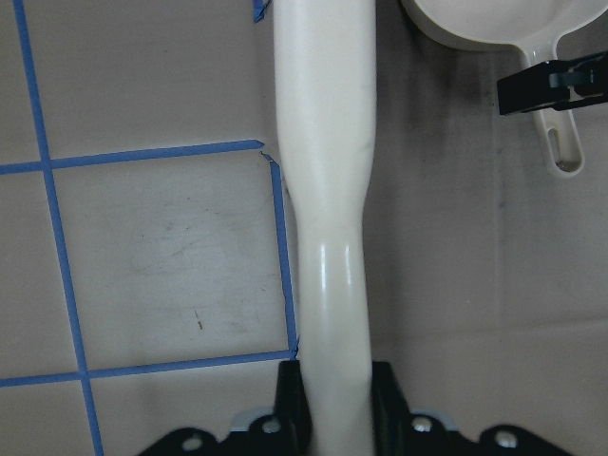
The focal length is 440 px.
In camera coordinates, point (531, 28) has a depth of 44.9 centimeters.
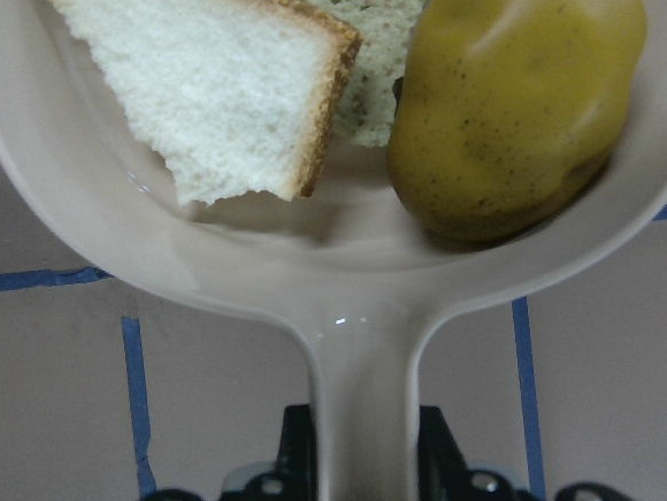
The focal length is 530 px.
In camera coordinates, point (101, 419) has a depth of 31.3 centimeters.
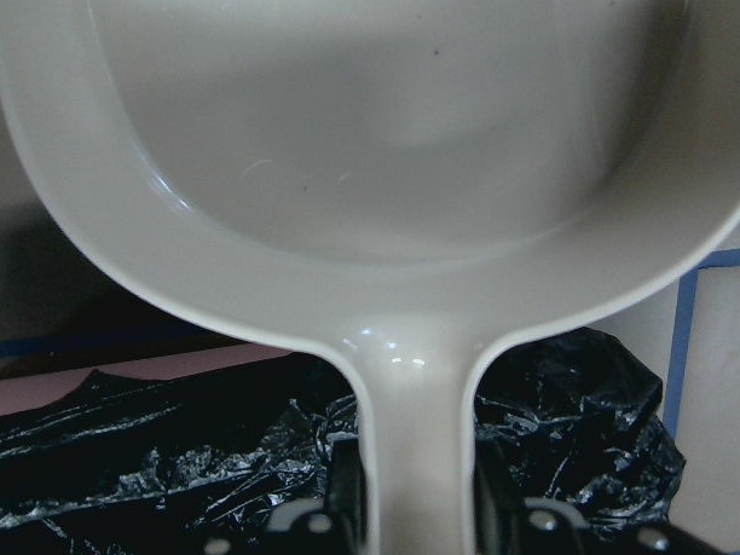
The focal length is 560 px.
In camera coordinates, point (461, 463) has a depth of 13.6 centimeters.
